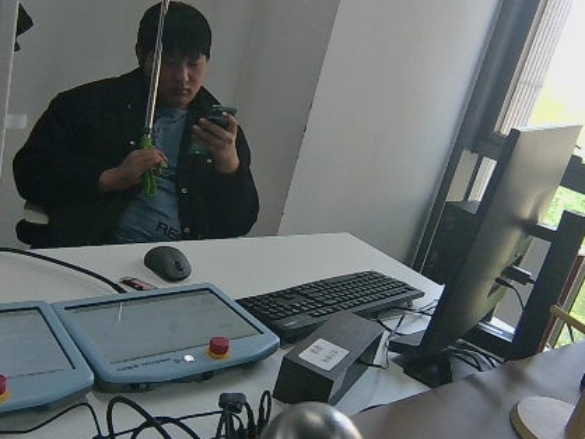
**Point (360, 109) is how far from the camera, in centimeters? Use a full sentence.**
Looking through the camera, point (360, 109) is about 244.5 centimeters away.

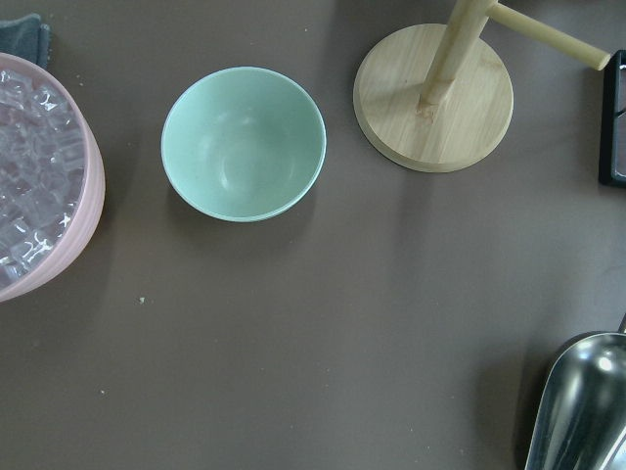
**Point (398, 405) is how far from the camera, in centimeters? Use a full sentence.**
Looking through the camera, point (398, 405) is about 37.7 centimeters away.

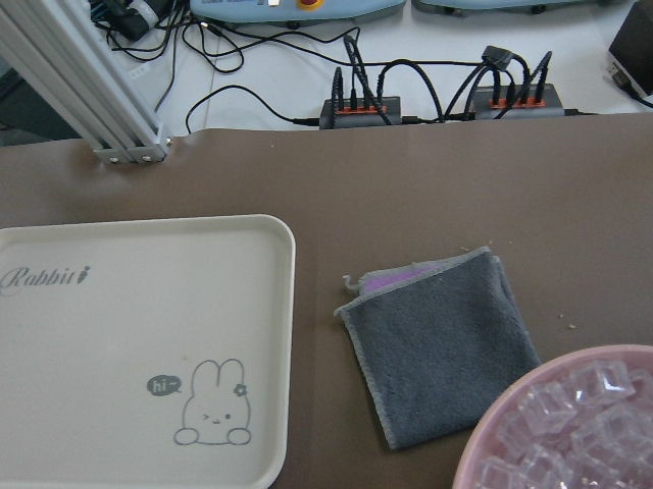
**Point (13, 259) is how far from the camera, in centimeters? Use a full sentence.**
Looking through the camera, point (13, 259) is about 42.9 centimeters away.

